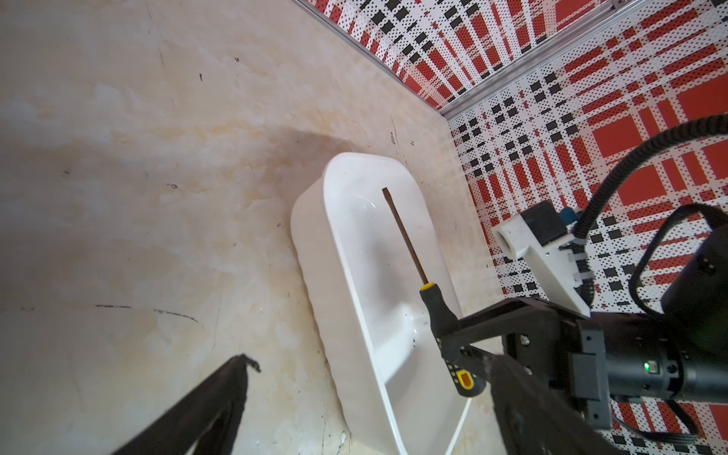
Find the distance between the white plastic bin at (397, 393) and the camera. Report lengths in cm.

26.3 cm

